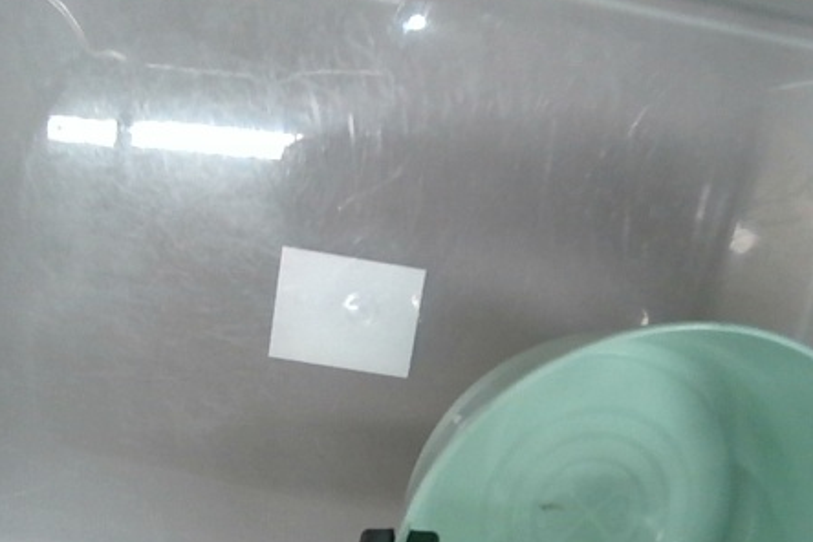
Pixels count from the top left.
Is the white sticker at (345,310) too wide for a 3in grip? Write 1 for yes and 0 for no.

0

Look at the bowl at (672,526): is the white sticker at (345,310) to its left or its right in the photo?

left

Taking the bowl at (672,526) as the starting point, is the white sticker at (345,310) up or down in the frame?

up

